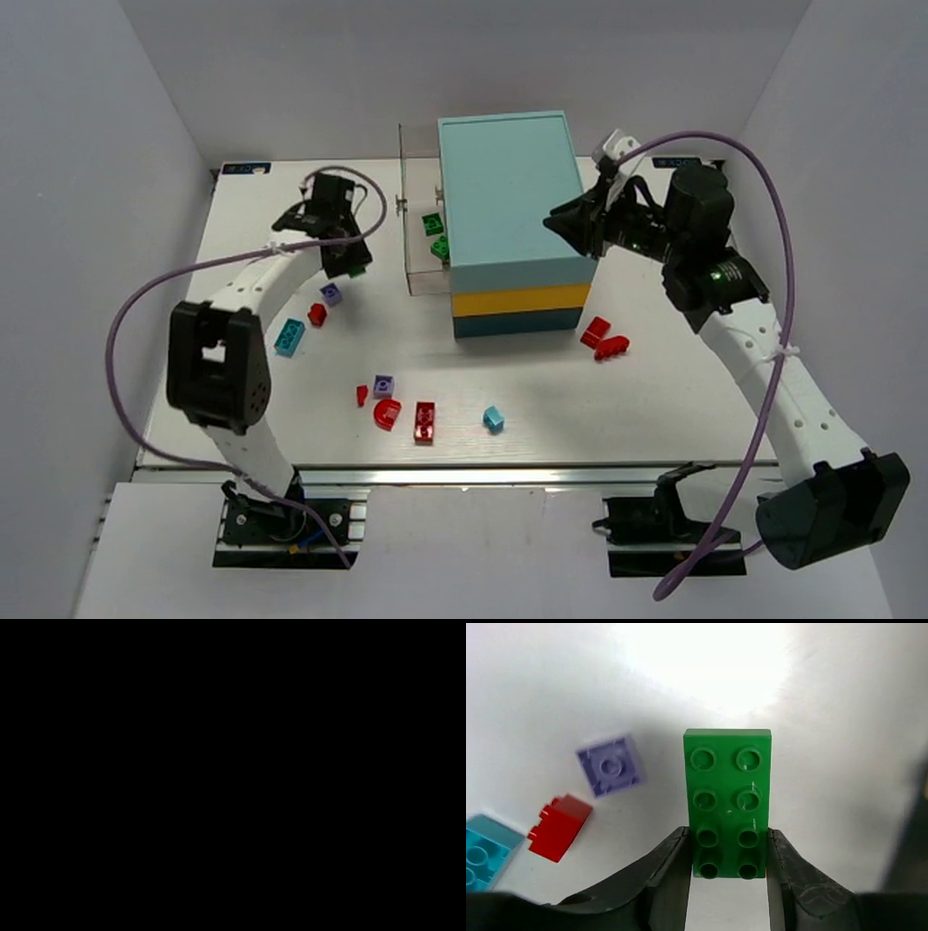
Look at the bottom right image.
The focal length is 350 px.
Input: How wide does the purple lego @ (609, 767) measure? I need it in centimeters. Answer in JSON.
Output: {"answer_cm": 3.2}
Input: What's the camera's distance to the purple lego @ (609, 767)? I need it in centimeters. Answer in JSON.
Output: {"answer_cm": 21.5}
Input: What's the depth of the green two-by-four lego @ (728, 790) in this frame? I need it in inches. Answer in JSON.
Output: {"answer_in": 5.4}
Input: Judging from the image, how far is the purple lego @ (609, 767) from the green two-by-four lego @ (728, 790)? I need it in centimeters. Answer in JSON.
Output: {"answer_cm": 11.0}
